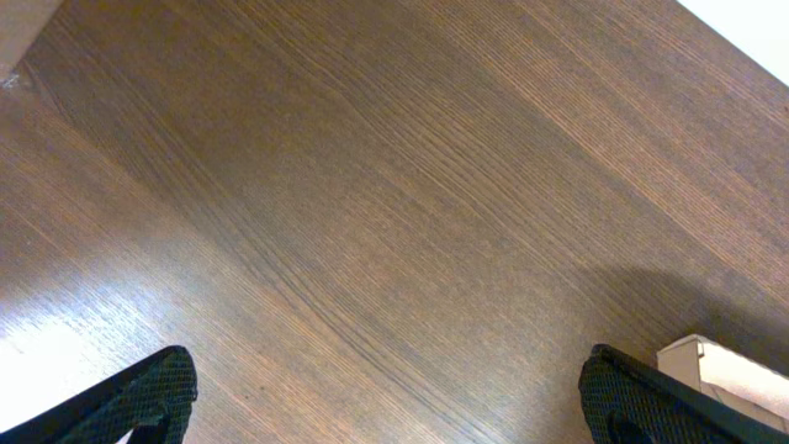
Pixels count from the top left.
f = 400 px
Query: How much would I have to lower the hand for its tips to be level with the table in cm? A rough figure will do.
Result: 26 cm
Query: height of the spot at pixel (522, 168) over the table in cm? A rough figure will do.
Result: 0 cm
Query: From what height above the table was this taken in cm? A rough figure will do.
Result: 36 cm
